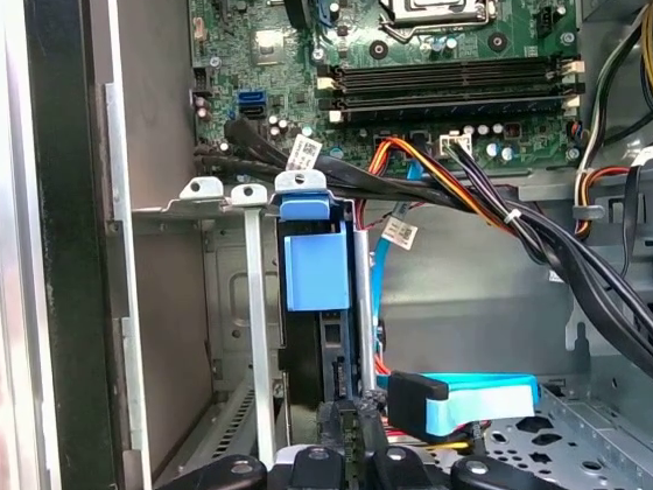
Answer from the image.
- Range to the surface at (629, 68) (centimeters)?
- It's 29.5 cm away.
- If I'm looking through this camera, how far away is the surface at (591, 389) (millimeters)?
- About 304 mm.
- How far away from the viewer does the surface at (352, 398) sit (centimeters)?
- Around 16.6 cm.
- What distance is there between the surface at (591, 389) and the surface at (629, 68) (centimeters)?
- 21.0 cm or so.
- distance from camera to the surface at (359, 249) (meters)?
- Depth: 0.171 m.
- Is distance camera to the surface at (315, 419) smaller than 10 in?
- yes
